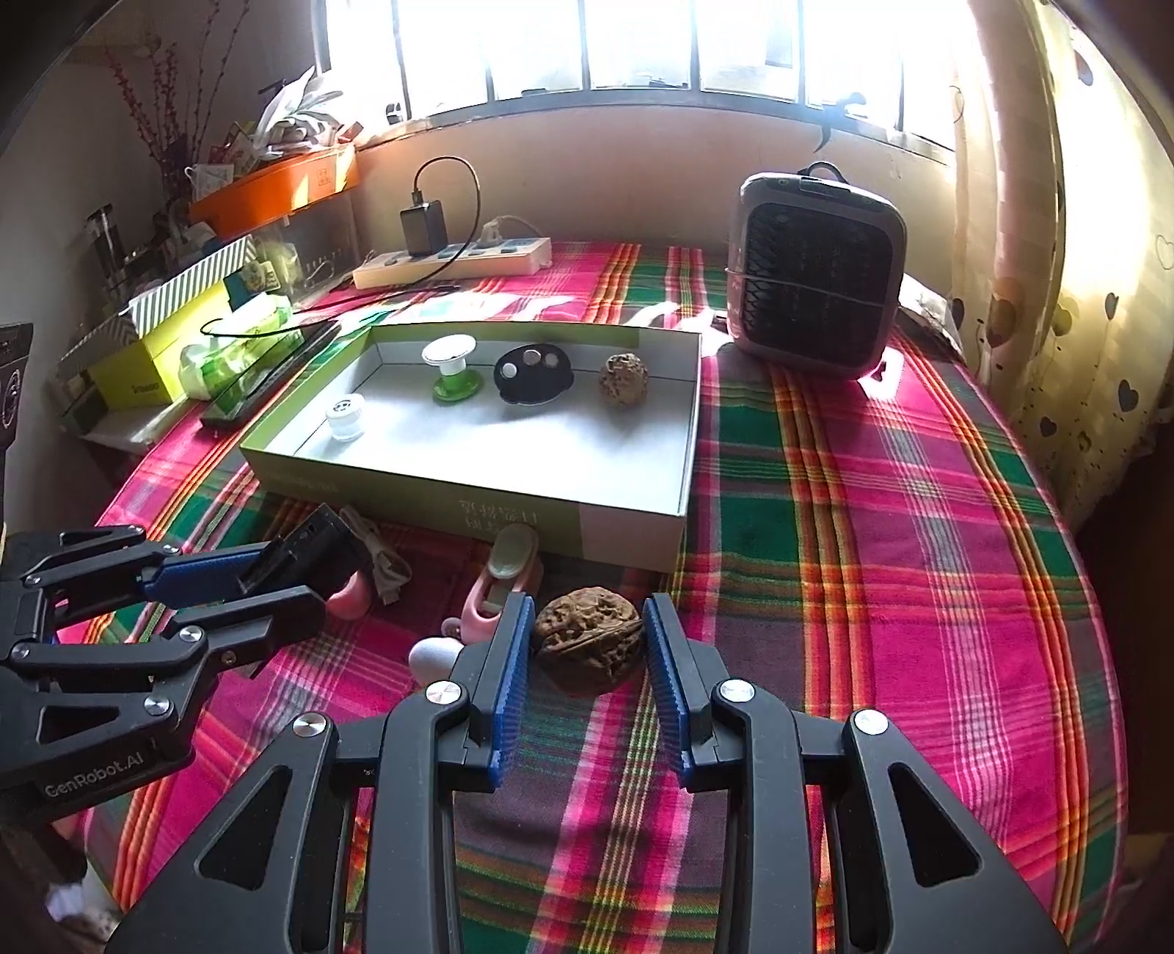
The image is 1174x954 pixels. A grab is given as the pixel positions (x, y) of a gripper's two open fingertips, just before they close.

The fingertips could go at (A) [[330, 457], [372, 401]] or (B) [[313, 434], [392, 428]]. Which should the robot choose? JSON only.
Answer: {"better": "A", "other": "blocked"}

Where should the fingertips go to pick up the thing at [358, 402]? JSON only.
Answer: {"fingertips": [[321, 444], [385, 410]]}

